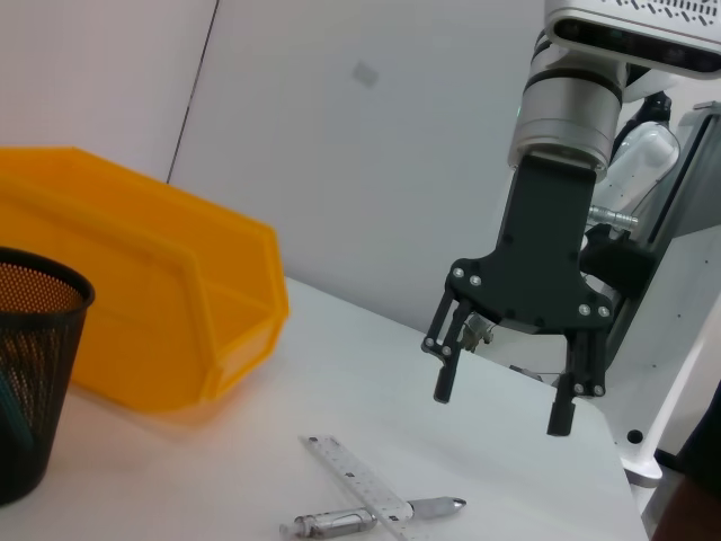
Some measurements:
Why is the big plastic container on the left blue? It's actually orange-yellow, not blue.
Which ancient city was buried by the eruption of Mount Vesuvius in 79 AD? Pompeii was buried by that eruption, along with nearby towns such as Herculaneum.
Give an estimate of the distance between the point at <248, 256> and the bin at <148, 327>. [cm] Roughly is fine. about 13 centimetres
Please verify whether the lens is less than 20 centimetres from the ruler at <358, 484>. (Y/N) N
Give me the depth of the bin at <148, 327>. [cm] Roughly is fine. about 43 centimetres
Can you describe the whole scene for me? A robot arm with a black two-fingered gripper hangs over a white table. On the table are a ruler lying across a pen, a large orange-yellow plastic bin and a black mesh cup. Behind them is a plain pale wall, with more robotic equipment off to the right.
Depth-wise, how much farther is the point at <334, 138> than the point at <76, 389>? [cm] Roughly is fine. about 39 centimetres
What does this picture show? It shows a robotic gripper above a white table that holds a pen, a ruler, an orange-yellow bin and a black mesh cup.
